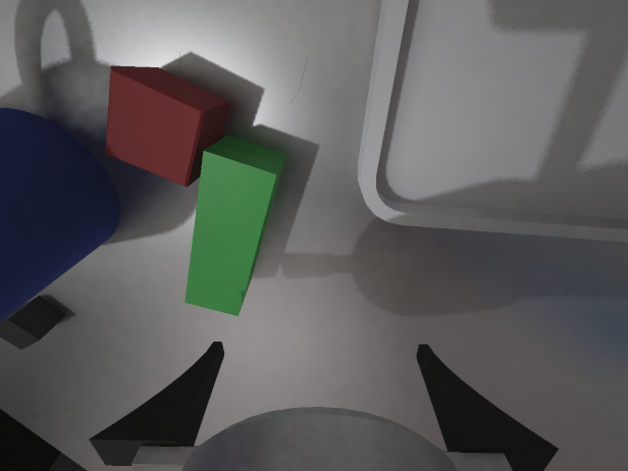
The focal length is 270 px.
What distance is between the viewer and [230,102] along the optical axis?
0.424 ft

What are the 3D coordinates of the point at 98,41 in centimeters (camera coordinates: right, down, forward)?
(-9.4, -8.5, 11.9)

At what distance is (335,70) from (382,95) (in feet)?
0.086

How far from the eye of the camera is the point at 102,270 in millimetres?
186

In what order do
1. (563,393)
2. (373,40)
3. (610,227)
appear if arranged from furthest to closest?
(563,393)
(610,227)
(373,40)

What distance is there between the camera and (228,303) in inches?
5.96

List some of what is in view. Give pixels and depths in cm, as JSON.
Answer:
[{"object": "tray", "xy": [506, 111], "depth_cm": 12.4}, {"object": "block", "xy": [162, 121], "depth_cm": 10.3}]

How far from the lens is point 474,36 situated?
110mm

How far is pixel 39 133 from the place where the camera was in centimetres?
12.7

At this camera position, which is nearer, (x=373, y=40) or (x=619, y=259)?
(x=373, y=40)

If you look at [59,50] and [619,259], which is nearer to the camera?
[59,50]

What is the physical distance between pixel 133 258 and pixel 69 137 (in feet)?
0.253

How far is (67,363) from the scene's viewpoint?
24.2 centimetres

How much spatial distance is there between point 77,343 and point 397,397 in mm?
278

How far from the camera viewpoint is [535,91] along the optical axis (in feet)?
0.393

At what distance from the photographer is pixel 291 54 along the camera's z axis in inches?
4.66

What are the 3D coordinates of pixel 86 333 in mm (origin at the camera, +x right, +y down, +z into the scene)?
(-183, 79, 220)

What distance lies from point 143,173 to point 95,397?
0.840 ft
